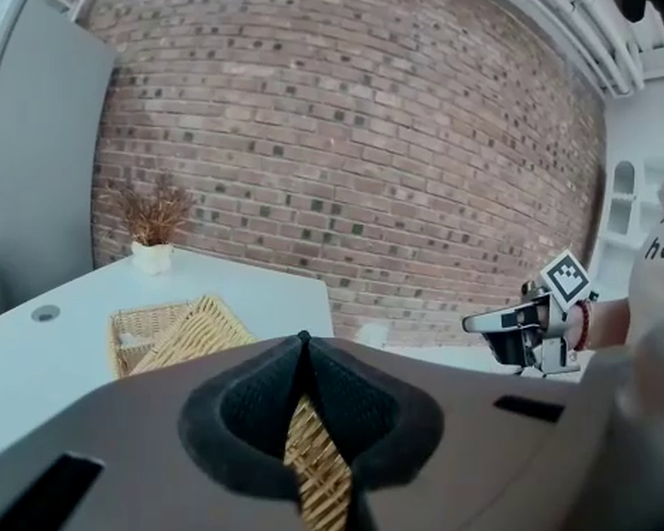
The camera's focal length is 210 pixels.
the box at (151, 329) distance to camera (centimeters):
21.7
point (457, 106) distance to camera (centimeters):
72.5
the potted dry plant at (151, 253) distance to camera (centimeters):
41.1
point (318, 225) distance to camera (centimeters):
81.5
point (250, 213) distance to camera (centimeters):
75.4
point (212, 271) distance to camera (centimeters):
55.9
